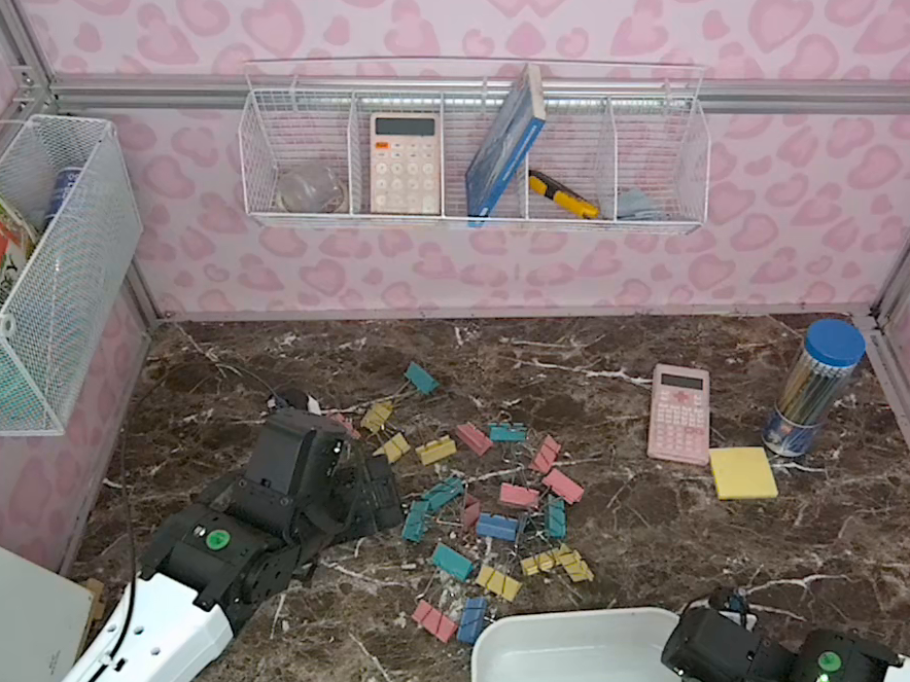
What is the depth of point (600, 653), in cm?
86.8
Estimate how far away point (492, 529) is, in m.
0.982
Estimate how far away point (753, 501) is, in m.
1.009
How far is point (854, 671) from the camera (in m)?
0.557
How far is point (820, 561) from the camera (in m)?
0.959
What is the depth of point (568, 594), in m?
0.934
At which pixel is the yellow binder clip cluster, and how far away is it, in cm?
(569, 560), 91.5 cm
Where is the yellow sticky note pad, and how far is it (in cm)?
(738, 474), 103.6 cm
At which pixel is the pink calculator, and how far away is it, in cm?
(678, 416), 108.1 cm
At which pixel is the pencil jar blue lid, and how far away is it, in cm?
(834, 349), 91.2 cm
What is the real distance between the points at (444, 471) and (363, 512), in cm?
36.7
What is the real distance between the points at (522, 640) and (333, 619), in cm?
23.0
